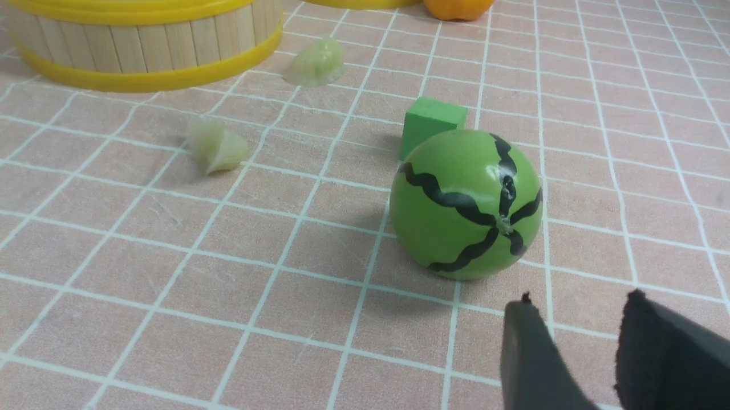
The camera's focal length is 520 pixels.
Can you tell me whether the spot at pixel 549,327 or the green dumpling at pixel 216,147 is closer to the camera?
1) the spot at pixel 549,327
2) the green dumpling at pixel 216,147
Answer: 1
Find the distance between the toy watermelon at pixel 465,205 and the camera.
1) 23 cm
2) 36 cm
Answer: 1
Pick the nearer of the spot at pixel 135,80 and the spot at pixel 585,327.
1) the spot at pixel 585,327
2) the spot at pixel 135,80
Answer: 1
